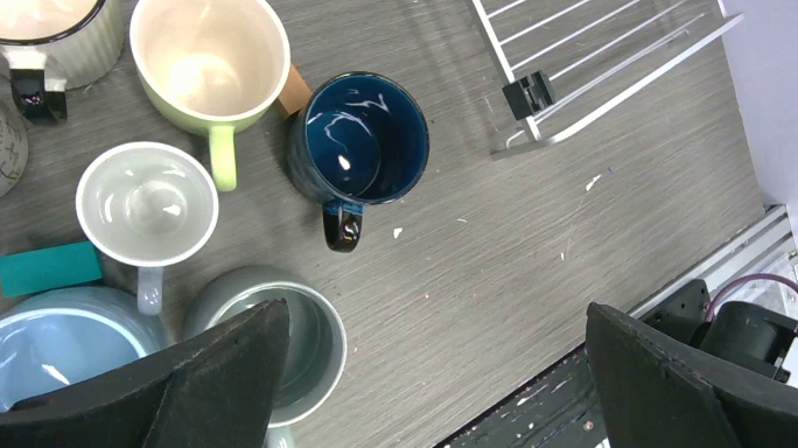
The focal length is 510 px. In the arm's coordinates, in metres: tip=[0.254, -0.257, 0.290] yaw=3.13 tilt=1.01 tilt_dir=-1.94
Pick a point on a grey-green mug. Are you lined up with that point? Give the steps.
Grey-green mug: pixel (253, 284)
Going straight down, the gripper lands at: (295, 289)
Offset right in the picture ≈ -0.023 m
Offset up in the picture ≈ 0.004 m
Picture right, in the arm's axes = (cos(yaw), sin(yaw)) = (cos(3.13), sin(3.13)) = (-1.000, 0.012)
Picture up, in the arm's axes = (-sin(yaw), cos(yaw)) = (-0.012, -1.000)
Move = offset right · picture right + offset up · picture up = -0.023 · (-1.000, 0.012) + 0.004 · (-0.012, -1.000) = (0.023, -0.004) m
New position = tip + move = (0.254, -0.257) + (0.023, -0.004) = (0.277, -0.261) m
Length of the move = √(0.023² + (-0.004)²) = 0.023 m
Lined up (within 0.02 m)? 0.023 ≥ 0.02, so no
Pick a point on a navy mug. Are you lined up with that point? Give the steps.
Navy mug: pixel (359, 141)
Going straight down, the gripper lands at: (295, 289)
Offset right in the picture ≈ 0.067 m
Offset up in the picture ≈ 0.118 m
Picture right, in the arm's axes = (cos(yaw), sin(yaw)) = (cos(3.13), sin(3.13)) = (-1.000, 0.012)
Picture up, in the arm's axes = (-sin(yaw), cos(yaw)) = (-0.012, -1.000)
Move = offset right · picture right + offset up · picture up = 0.067 · (-1.000, 0.012) + 0.118 · (-0.012, -1.000) = (-0.068, -0.117) m
New position = tip + move = (0.254, -0.257) + (-0.068, -0.117) = (0.186, -0.374) m
Length of the move = √((-0.068)² + (-0.117)²) = 0.135 m
Lined up (within 0.02 m)? 0.135 ≥ 0.02, so no
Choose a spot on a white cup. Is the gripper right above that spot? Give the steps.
White cup: pixel (147, 196)
Going straight down, the gripper lands at: (295, 289)
Offset right in the picture ≈ -0.083 m
Offset up in the picture ≈ 0.060 m
Picture right, in the arm's axes = (cos(yaw), sin(yaw)) = (cos(3.13), sin(3.13)) = (-1.000, 0.012)
Picture up, in the arm's axes = (-sin(yaw), cos(yaw)) = (-0.012, -1.000)
Move = offset right · picture right + offset up · picture up = -0.083 · (-1.000, 0.012) + 0.060 · (-0.012, -1.000) = (0.082, -0.061) m
New position = tip + move = (0.254, -0.257) + (0.082, -0.061) = (0.336, -0.318) m
Length of the move = √(0.082² + (-0.061)²) = 0.102 m
Lined up (within 0.02 m)? 0.102 ≥ 0.02, so no
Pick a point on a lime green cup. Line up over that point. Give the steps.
Lime green cup: pixel (209, 42)
Going straight down, the gripper lands at: (295, 289)
Offset right in the picture ≈ -0.049 m
Offset up in the picture ≈ 0.168 m
Picture right, in the arm's axes = (cos(yaw), sin(yaw)) = (cos(3.13), sin(3.13)) = (-1.000, 0.012)
Picture up, in the arm's axes = (-sin(yaw), cos(yaw)) = (-0.012, -1.000)
Move = offset right · picture right + offset up · picture up = -0.049 · (-1.000, 0.012) + 0.168 · (-0.012, -1.000) = (0.047, -0.169) m
New position = tip + move = (0.254, -0.257) + (0.047, -0.169) = (0.301, -0.426) m
Length of the move = √(0.047² + (-0.169)²) = 0.175 m
Lined up already (within 0.02 m)? 0.175 ≥ 0.02, so no
